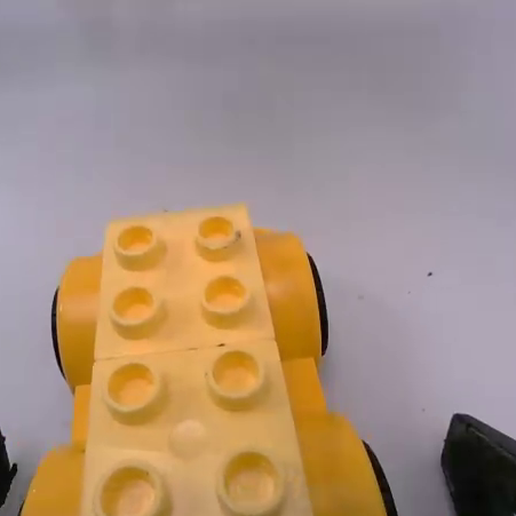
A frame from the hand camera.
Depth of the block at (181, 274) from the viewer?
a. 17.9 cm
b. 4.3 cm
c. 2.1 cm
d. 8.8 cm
d.
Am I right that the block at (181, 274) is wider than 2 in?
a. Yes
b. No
b.
